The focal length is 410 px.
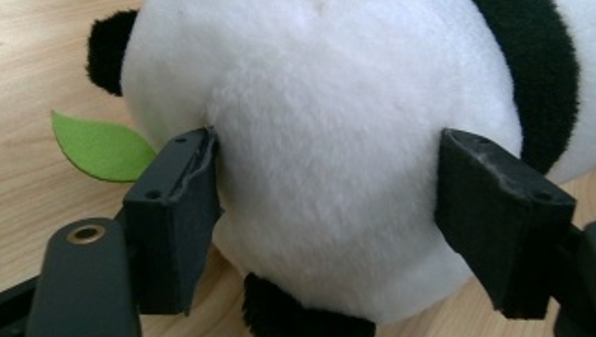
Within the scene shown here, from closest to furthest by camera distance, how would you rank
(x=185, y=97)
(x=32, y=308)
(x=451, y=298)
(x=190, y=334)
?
1. (x=32, y=308)
2. (x=185, y=97)
3. (x=190, y=334)
4. (x=451, y=298)

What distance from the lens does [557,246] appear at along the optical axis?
68mm

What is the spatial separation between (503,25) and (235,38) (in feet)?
0.256

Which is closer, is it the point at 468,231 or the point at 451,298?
the point at 468,231

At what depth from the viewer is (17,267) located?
0.136 meters

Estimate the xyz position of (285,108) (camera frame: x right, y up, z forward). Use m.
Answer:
(-0.003, 0.015, 0.100)

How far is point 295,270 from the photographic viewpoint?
11.1 centimetres

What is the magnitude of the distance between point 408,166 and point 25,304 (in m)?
0.076

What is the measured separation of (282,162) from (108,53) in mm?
80

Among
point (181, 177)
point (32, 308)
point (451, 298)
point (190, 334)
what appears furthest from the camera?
point (451, 298)

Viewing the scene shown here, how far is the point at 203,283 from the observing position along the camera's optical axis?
156 mm

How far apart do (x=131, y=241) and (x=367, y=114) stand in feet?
0.197

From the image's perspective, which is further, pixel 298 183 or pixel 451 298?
pixel 451 298

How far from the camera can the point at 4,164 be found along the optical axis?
15.4 centimetres

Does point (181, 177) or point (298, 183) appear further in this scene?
point (298, 183)

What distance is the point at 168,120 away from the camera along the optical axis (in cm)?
11.2

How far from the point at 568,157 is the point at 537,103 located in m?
0.022

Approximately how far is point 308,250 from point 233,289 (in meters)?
0.064

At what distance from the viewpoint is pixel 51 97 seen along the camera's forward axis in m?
0.179

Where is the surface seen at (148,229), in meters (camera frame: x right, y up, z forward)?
(-0.026, -0.011, 0.069)

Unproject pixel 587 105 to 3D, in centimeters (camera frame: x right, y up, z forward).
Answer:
(9.0, 2.0, 12.7)

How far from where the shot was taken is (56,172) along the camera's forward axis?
0.160 metres

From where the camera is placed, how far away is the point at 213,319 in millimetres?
150
